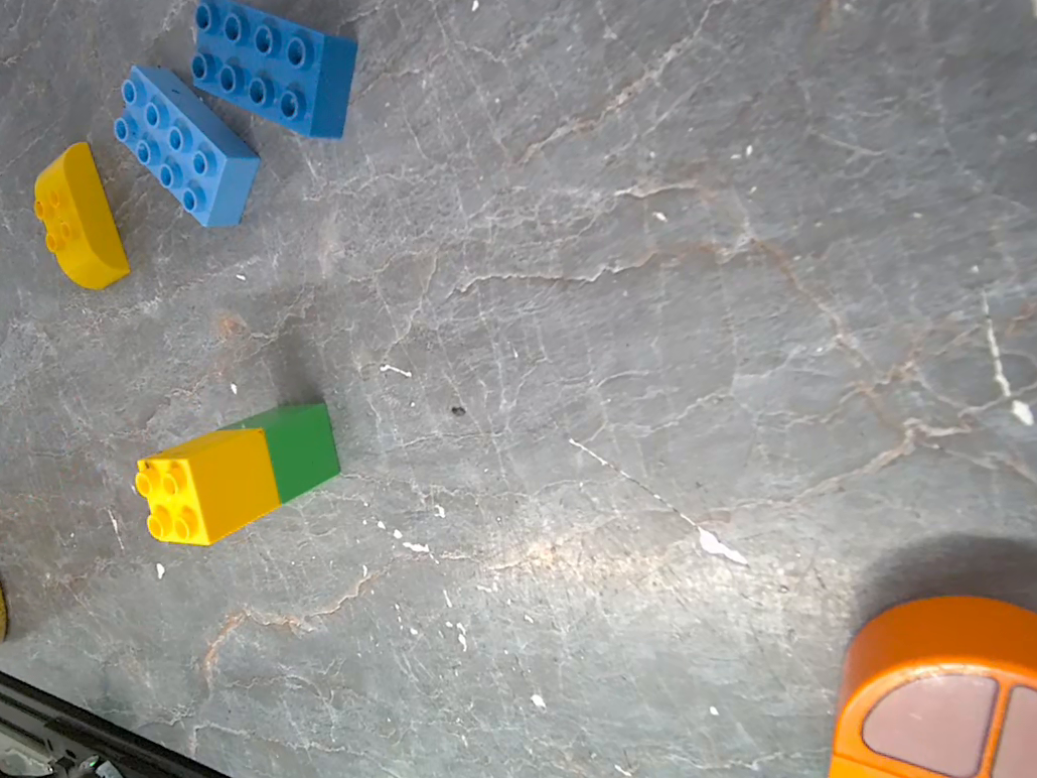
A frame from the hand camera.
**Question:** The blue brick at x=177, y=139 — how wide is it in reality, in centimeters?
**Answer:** 3.5 cm

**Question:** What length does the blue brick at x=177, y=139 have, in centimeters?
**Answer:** 7.0 cm

